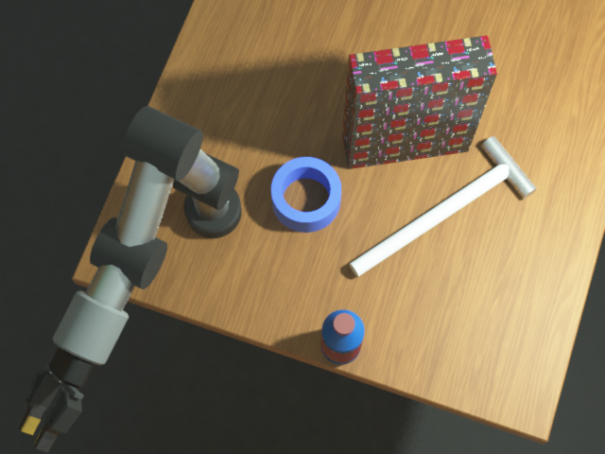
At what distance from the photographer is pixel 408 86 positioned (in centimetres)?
147.3

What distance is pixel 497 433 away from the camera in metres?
2.47

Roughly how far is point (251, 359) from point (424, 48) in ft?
3.97

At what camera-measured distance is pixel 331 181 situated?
1.67 meters

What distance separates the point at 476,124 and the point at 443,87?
162 mm

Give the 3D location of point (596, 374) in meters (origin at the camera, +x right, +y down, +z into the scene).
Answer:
(0.691, 0.346, 2.512)

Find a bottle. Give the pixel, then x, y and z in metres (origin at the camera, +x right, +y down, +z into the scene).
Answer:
(341, 337), at (0.056, 0.157, 1.518)

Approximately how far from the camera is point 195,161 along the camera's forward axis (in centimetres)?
133.0

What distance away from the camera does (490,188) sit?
5.579 feet

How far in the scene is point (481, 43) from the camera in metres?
1.49

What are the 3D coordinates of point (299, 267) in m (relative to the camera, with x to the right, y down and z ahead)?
(-0.005, 0.063, 1.672)

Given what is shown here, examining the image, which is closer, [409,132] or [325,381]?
[409,132]

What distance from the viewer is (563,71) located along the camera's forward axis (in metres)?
1.79

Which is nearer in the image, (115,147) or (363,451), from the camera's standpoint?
(363,451)

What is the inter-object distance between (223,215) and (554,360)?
554 millimetres

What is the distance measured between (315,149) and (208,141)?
0.575 feet

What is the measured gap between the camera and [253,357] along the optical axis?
252.5 centimetres

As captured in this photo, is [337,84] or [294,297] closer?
[294,297]
